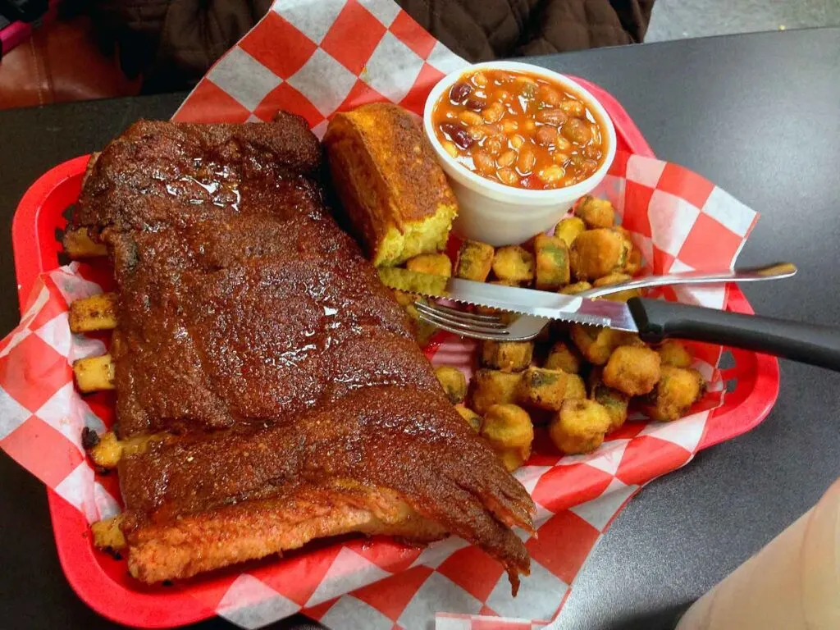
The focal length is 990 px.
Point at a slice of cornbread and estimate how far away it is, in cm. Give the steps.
Pixel: (389, 182)
Endpoints: (357, 108), (421, 253)
Size in pixels = sqrt((421 - 357)**2 + (253 - 108)**2) = 158 px
True size ~ 6.8 cm
Distance = focal length * true size / size in pixels = 990 * 6.8 / 158 = 42.6 cm
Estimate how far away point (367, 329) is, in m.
0.397
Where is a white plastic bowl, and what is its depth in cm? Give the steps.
Pixel: (500, 199)
Endpoints: (482, 241), (559, 75)
Size in pixels = sqrt((559 - 482)**2 + (241 - 75)**2) = 183 px
True size ~ 8.2 cm
Distance = focal length * true size / size in pixels = 990 * 8.2 / 183 = 44.4 cm
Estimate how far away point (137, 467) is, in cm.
36.8
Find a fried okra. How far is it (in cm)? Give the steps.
Pixel: (580, 426)
Endpoints: (551, 440), (607, 413)
Size in pixels = sqrt((607 - 551)**2 + (440 - 413)**2) = 62 px
True size ~ 2.5 cm
Distance = focal length * true size / size in pixels = 990 * 2.5 / 62 = 39.9 cm
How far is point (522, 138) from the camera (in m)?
0.436
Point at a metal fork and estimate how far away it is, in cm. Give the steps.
Pixel: (538, 323)
Endpoints: (424, 320), (794, 267)
Size in pixels = sqrt((794 - 424)**2 + (320 - 267)**2) = 374 px
True size ~ 16.3 cm
Distance = focal length * true size / size in pixels = 990 * 16.3 / 374 = 43.1 cm
